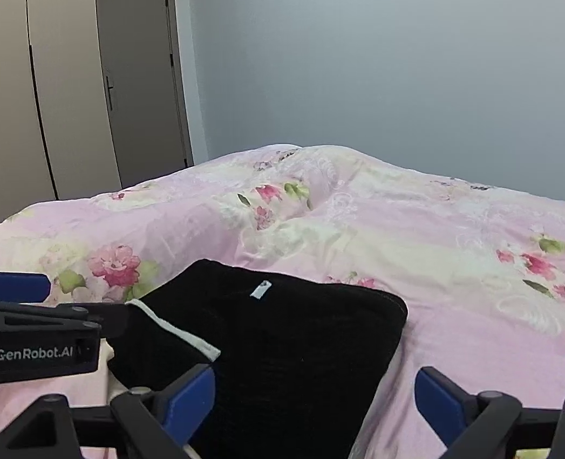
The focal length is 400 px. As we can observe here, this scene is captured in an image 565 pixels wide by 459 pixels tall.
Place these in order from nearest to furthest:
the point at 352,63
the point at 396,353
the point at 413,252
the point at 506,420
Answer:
the point at 506,420, the point at 396,353, the point at 413,252, the point at 352,63

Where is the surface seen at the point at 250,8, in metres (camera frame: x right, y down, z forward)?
(-0.270, -1.671, 2.713)

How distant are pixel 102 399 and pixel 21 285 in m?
0.265

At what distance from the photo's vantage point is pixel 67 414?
0.246ft

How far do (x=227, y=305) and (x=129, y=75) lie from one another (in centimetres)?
304.4

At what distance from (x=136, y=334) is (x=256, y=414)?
188 mm

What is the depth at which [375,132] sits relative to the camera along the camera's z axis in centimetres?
234.5

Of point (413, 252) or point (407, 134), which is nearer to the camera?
point (413, 252)

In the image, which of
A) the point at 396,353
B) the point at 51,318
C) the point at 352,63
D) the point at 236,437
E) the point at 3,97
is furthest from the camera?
the point at 352,63

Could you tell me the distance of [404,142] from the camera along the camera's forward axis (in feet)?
7.304

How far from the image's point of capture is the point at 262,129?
3.020m

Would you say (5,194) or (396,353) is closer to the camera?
(396,353)

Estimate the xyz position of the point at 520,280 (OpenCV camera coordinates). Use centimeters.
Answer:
(37.9, 7.3, 56.2)

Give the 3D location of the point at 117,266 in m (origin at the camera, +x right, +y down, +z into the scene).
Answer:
(-0.248, 0.050, 0.569)

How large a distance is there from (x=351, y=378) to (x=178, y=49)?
3498 mm

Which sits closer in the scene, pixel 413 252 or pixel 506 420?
pixel 506 420

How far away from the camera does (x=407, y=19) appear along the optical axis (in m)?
1.945

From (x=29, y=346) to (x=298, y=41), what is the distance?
107.88 inches

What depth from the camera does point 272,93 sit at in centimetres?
283.1

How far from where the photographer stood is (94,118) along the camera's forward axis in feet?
7.187

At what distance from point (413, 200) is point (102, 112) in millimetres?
2042

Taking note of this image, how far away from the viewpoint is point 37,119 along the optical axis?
1.917 metres

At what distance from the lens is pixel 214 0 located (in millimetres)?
2931
